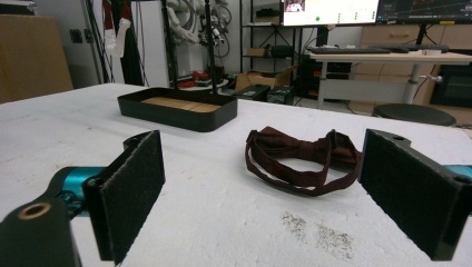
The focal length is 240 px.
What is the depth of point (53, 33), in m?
1.693
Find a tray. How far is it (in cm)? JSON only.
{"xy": [190, 116], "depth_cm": 34.5}
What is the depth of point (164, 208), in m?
0.199
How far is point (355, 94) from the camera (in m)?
1.796
